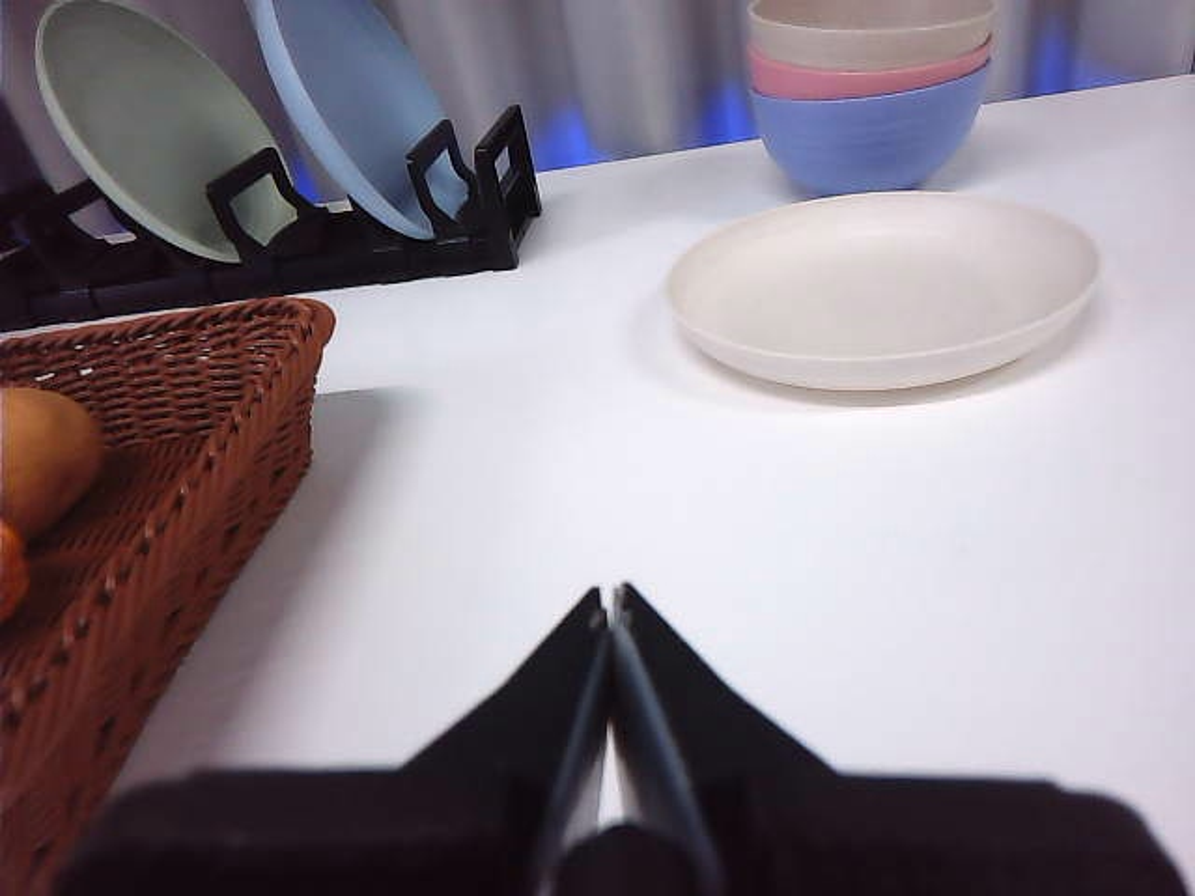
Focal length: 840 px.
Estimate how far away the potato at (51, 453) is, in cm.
34.1
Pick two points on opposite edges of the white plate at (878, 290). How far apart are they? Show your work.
True size ≈ 18.9 cm
Opposite edges: (673, 303), (1095, 279)
Size in pixels = √((1095 - 673)² + (303 - 279)²) = 423 px
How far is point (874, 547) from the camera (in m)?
0.29
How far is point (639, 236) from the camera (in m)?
0.58
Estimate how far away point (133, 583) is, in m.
0.24
